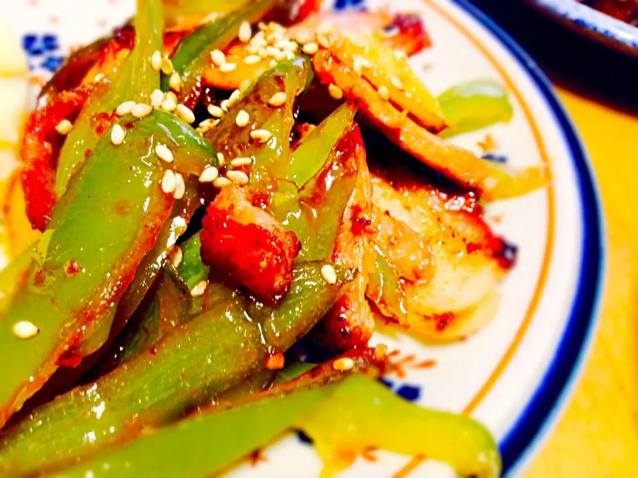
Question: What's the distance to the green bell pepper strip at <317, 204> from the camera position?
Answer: about 136 millimeters

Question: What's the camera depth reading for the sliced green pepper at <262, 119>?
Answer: about 142 millimeters

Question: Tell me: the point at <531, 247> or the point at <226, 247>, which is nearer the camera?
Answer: the point at <226, 247>

